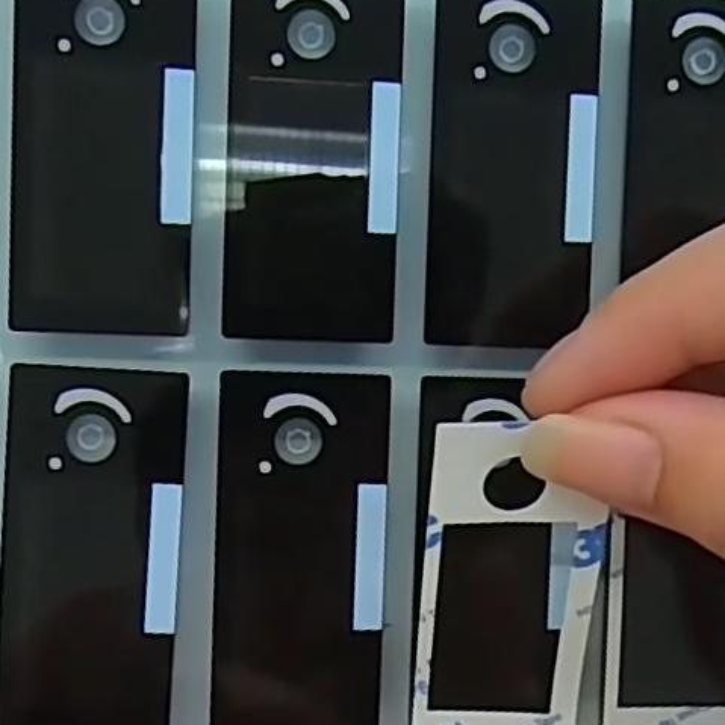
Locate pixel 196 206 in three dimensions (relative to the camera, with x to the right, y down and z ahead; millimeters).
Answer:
(-26, -25, 145)

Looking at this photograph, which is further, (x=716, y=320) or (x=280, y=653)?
(x=280, y=653)

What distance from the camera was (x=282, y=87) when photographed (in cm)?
14.6

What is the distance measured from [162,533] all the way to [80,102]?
0.227ft

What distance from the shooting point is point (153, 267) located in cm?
14.5

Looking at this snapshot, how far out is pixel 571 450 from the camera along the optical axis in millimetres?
125

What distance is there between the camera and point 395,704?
0.501ft

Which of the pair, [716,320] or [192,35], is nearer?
[716,320]

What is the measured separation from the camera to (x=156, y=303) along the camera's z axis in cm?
14.6

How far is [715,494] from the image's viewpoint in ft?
0.374

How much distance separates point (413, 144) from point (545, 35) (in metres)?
0.028

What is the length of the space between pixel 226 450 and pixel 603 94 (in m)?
0.085

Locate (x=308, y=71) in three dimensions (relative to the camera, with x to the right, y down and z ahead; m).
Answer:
(-0.009, -0.047, 0.146)

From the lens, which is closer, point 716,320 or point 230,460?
point 716,320

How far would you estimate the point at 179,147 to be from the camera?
0.473 feet

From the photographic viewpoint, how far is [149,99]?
14.3cm

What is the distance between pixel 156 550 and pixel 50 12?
8.5cm

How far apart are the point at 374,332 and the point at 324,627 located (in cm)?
4.9

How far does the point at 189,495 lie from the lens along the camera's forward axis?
14.8cm

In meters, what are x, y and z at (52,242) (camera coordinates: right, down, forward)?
(-0.048, -0.019, 0.143)
